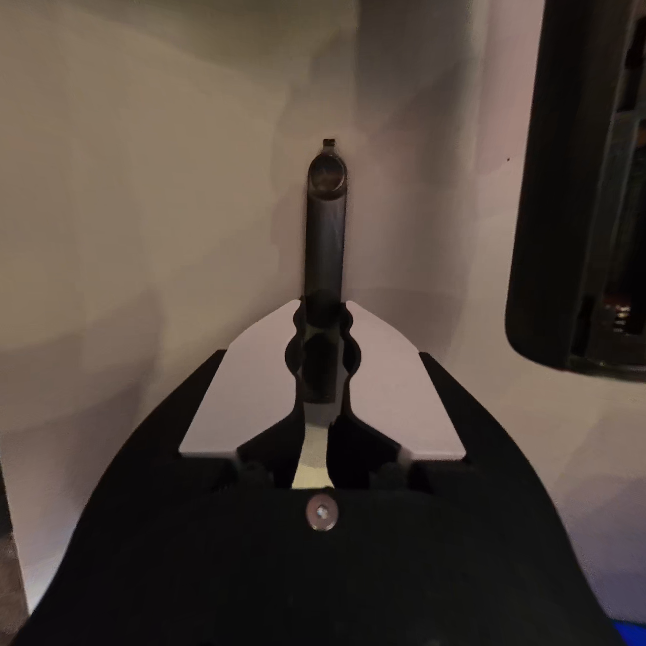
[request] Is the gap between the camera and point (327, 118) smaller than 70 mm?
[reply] no
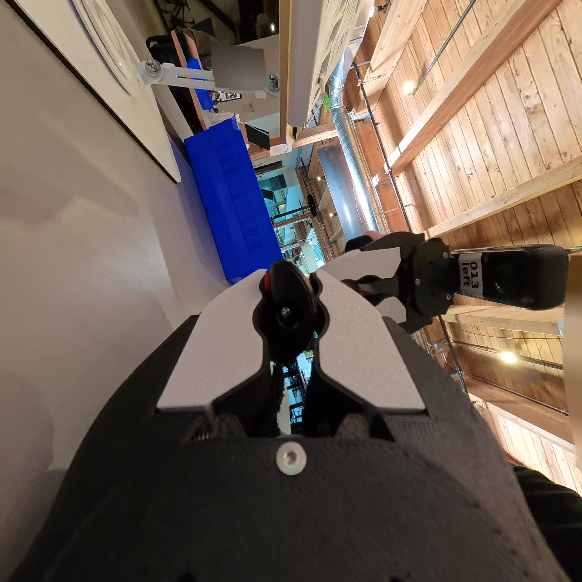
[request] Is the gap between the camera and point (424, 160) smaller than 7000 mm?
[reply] yes
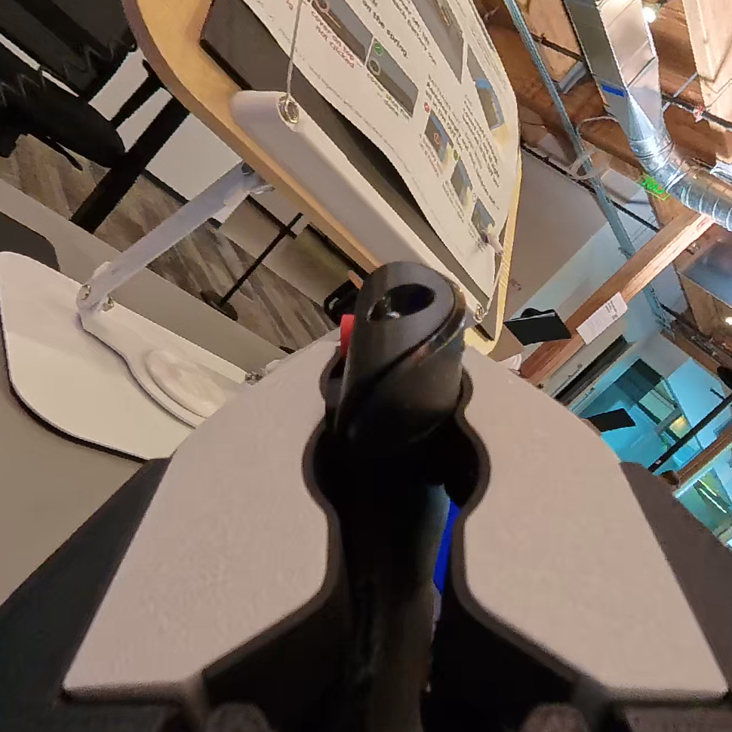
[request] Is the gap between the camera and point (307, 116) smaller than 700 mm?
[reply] yes
